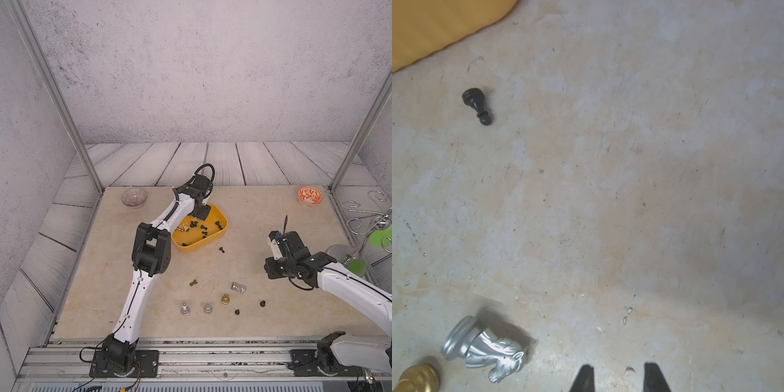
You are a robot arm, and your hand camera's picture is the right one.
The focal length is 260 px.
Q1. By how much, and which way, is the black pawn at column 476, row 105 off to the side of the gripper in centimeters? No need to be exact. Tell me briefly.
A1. About 11 cm left.

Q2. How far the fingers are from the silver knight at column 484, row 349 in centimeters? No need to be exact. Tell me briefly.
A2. About 12 cm.

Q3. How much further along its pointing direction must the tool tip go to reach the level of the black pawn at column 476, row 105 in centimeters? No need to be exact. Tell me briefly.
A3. Still 14 cm.

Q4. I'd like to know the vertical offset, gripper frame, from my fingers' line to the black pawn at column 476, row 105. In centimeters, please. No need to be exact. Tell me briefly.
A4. Estimate: 7 cm up.

